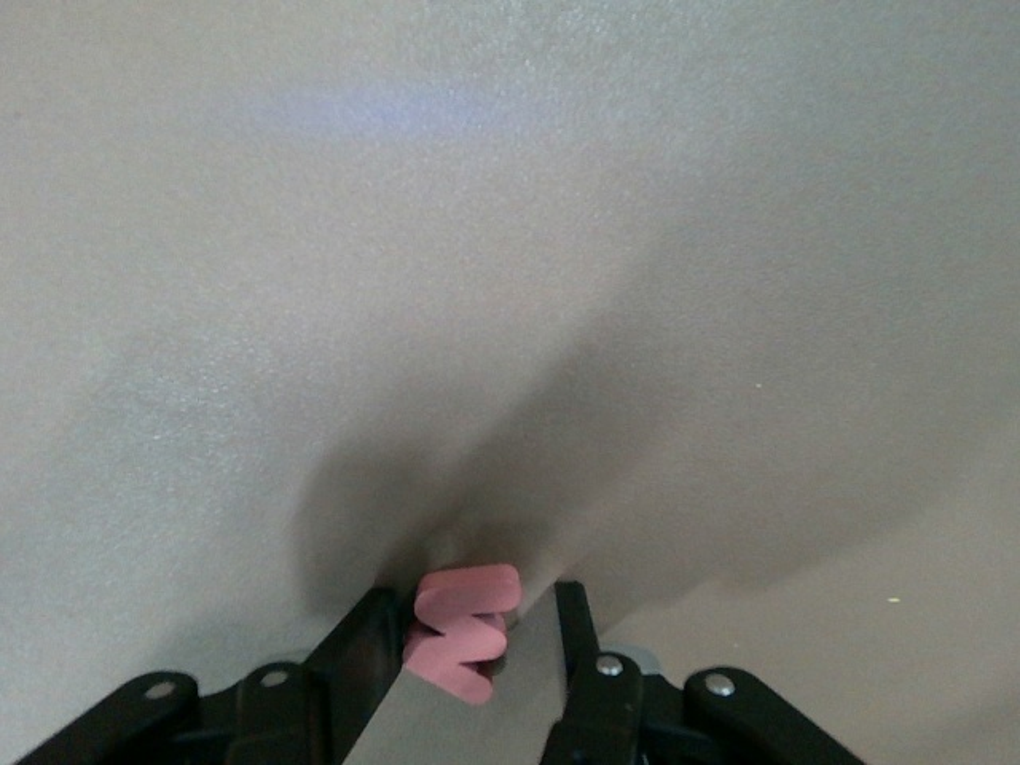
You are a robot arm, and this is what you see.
<question>gripper aperture needed for the pink letter in cm? Round it.</question>
<answer>2 cm wide.</answer>
<question>How far from the camera would you say the pink letter is in cm? Round it.</question>
<answer>I'd estimate 15 cm.</answer>
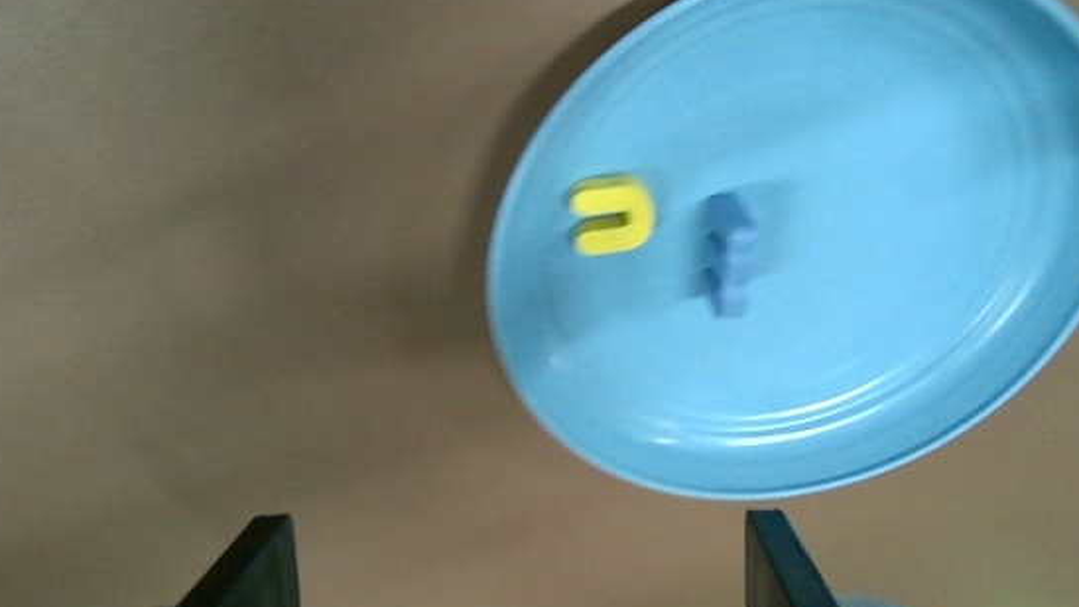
<question>How far from the camera would you say the blue letter at (727, 253) is in cm? Round it.</question>
<answer>I'd estimate 24 cm.</answer>
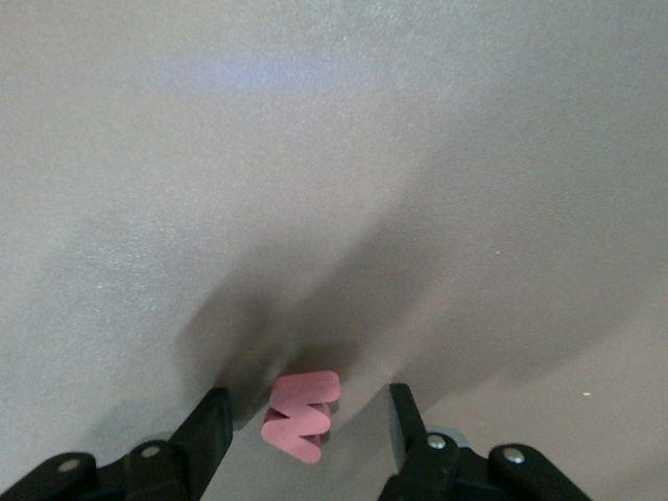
<question>How far from the camera would you say the small pink letter is in cm? Round it.</question>
<answer>I'd estimate 14 cm.</answer>
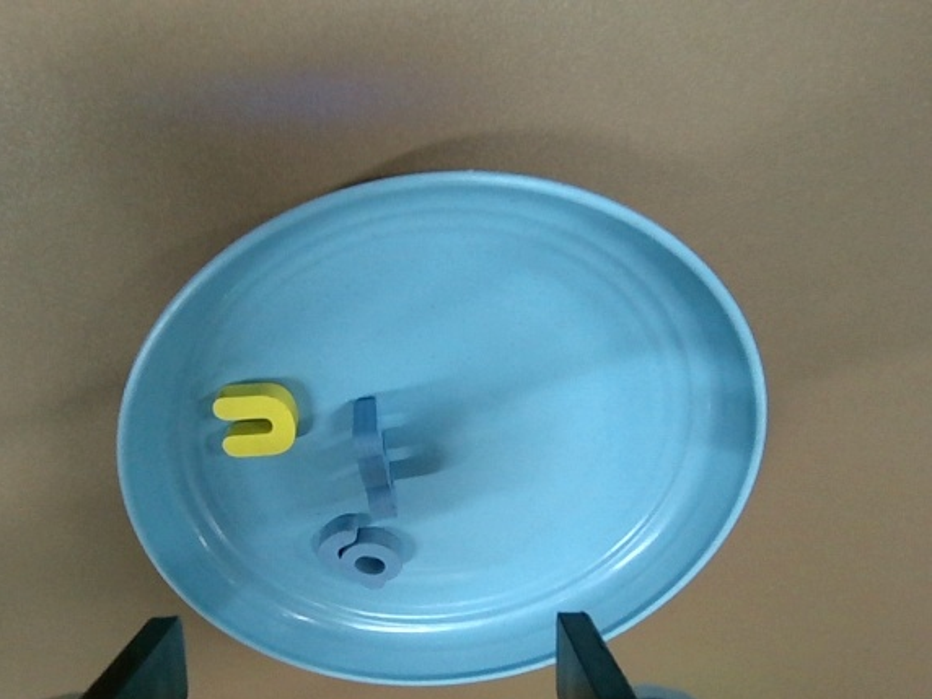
<question>How far from the camera would you say the light blue plate is in cm? Round it.</question>
<answer>I'd estimate 20 cm.</answer>
